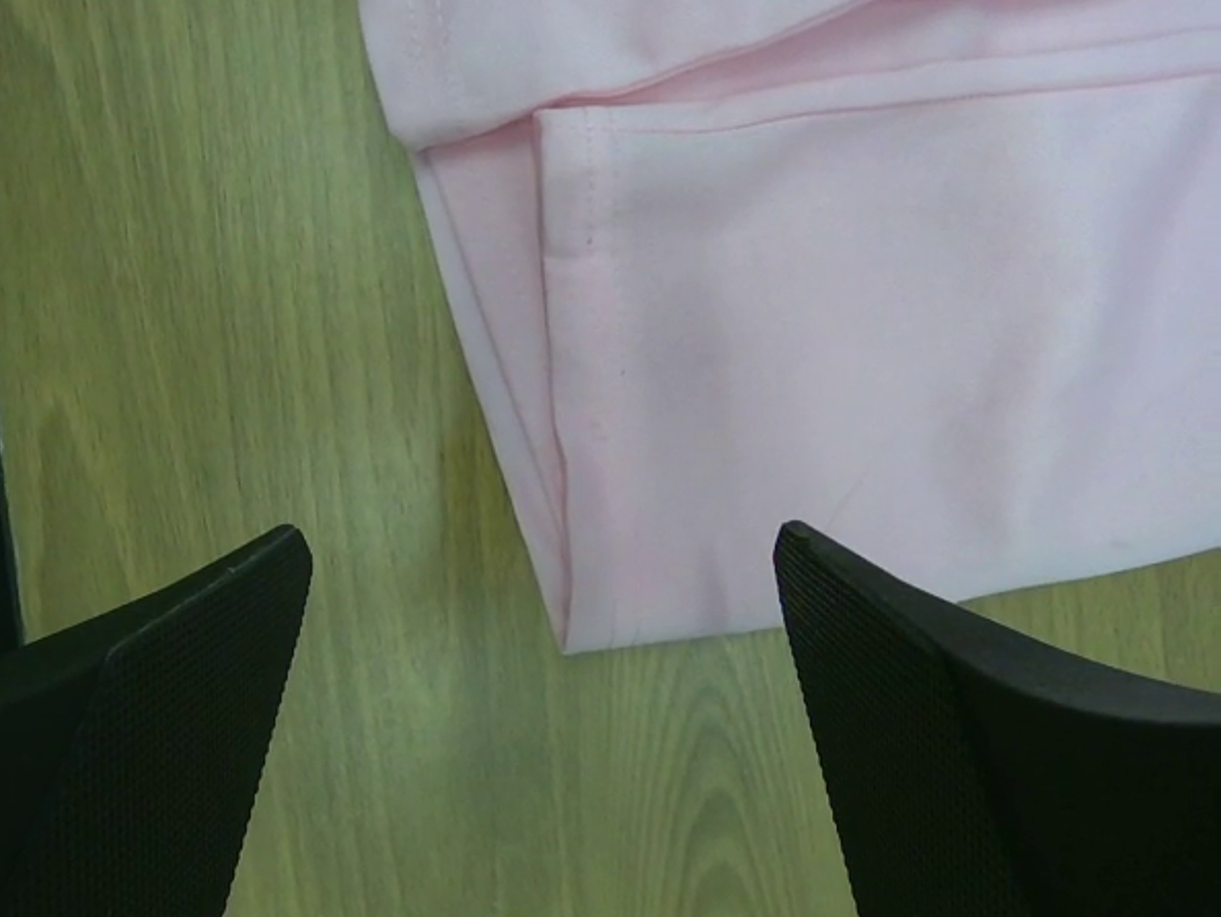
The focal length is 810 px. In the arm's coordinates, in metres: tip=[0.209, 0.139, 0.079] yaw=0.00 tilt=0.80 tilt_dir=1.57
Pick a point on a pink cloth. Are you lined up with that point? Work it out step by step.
Pink cloth: at (831, 235)
Going straight down, the gripper lands at: (546, 492)
Offset right in the picture ≈ 0.073 m
Offset up in the picture ≈ 0.066 m
Picture right, in the arm's axes = (cos(yaw), sin(yaw)) = (cos(0.00), sin(0.00)) = (1.000, 0.000)
Picture up, in the arm's axes = (-sin(yaw), cos(yaw)) = (0.000, 1.000)
Move = offset right * picture right + offset up * picture up = 0.073 * (1.000, 0.000) + 0.066 * (0.000, 1.000) = (0.073, 0.066) m
New position = tip + move = (0.209, 0.139) + (0.073, 0.066) = (0.282, 0.205) m
Distance to move = sqrt(0.073^2 + 0.066^2) = 0.098 m
Lined up (within 0.02 m)? 0.098 >= 0.02, so no
